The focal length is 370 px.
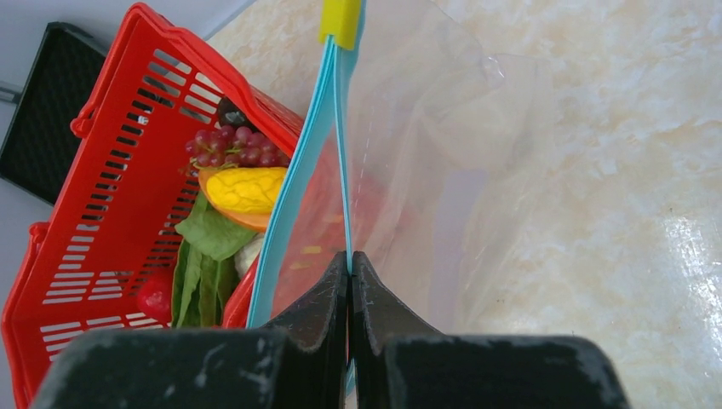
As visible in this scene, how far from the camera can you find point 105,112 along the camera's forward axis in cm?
39.2

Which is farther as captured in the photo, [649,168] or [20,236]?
[20,236]

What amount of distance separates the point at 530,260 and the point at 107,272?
0.556 metres

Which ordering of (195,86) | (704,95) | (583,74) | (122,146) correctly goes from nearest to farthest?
(704,95) → (583,74) → (122,146) → (195,86)

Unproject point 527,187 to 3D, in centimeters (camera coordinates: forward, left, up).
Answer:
(37.6, -17.0, 2.0)

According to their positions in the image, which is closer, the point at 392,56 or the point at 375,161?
the point at 375,161

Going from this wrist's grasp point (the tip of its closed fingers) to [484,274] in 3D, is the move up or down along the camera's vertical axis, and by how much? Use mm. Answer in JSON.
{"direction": "down", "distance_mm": 51}

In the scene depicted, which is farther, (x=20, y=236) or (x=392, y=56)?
(x=20, y=236)

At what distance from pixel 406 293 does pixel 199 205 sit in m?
0.283

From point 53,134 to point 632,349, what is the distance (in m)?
0.940

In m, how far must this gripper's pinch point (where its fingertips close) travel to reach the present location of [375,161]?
0.261

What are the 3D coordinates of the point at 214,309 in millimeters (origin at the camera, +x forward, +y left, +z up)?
(446, 179, -125)

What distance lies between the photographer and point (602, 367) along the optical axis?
0.104 ft

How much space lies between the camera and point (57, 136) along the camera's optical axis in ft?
2.272

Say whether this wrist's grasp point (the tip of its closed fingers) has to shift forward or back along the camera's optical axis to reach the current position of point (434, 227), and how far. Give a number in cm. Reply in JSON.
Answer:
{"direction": "forward", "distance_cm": 24.7}

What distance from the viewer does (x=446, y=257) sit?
1.298 feet

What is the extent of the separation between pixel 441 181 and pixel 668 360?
0.250m

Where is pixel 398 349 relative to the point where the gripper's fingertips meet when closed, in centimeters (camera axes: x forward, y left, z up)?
(-11.6, -0.7, 0.7)

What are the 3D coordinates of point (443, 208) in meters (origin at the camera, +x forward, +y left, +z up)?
(0.397, -0.088, -0.001)

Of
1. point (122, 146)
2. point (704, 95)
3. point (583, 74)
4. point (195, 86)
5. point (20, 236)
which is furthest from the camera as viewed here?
point (20, 236)

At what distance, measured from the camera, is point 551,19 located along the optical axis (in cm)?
37.9

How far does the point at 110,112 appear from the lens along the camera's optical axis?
395 mm

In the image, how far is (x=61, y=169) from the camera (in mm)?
717

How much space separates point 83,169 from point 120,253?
0.142 metres

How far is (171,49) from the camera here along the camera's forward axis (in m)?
0.389

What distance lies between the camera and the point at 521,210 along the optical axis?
14.81 inches

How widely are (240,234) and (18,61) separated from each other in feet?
2.181
